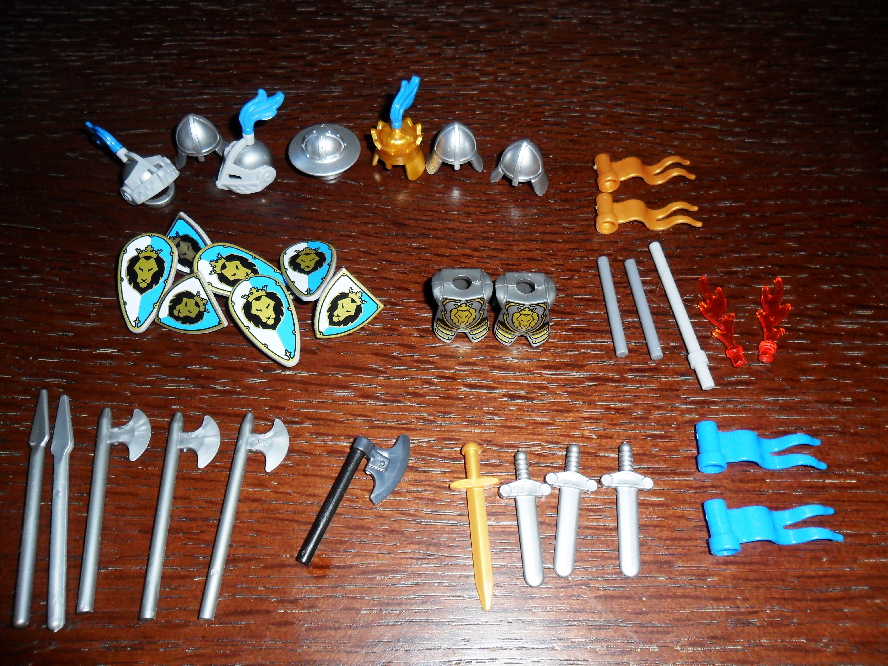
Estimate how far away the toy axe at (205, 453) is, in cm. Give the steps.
Endpoints: (182, 412), (147, 620)
True size ≈ 4.9 cm
Size in the image = sqrt((182 - 147)^2 + (620 - 412)^2) = 211 px
Focal length ≈ 690 px
Distance from the camera = focal length * true size / size in the image = 690 * 4.9 / 211 = 16.0 cm
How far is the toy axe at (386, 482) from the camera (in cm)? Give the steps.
Endpoints: (368, 438), (305, 564)
True size ≈ 3.3 cm
Size in the image = sqrt((368 - 305)^2 + (564 - 438)^2) = 141 px
Distance from the camera = focal length * true size / size in the image = 690 * 3.3 / 141 = 16.1 cm
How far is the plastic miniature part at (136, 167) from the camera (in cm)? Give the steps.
Endpoints: (88, 129), (179, 171)
True size ≈ 3.0 cm
Size in the image = sqrt((179 - 88)^2 + (171 - 129)^2) = 100 px
Distance from the camera = focal length * true size / size in the image = 690 * 3.0 / 100 = 20.7 cm
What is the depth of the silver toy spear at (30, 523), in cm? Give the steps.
Endpoints: (44, 389), (18, 628)
True size ≈ 5.9 cm
Size in the image = sqrt((44 - 18)^2 + (628 - 389)^2) = 240 px
Distance from the camera = focal length * true size / size in the image = 690 * 5.9 / 240 = 17.0 cm
